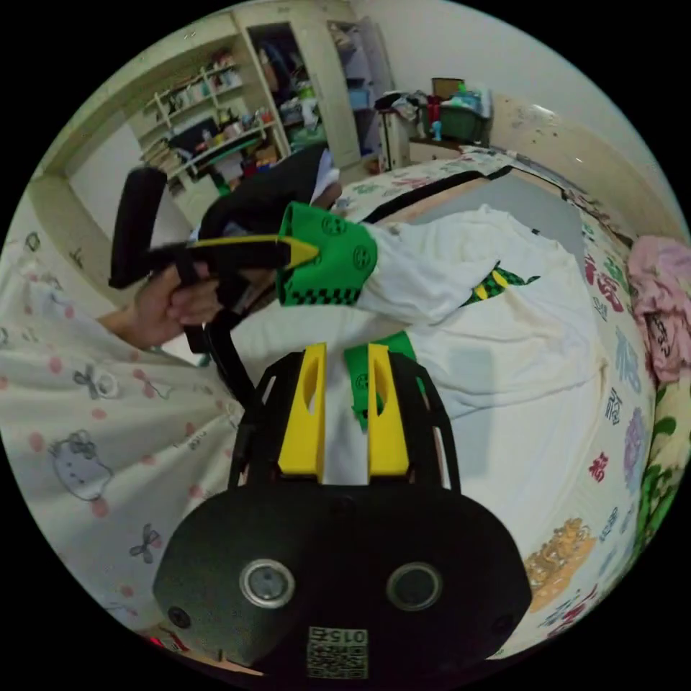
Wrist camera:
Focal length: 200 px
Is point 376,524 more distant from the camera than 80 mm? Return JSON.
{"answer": false}
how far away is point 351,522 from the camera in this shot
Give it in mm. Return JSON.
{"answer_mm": 42}
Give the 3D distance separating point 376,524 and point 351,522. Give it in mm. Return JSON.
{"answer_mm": 6}
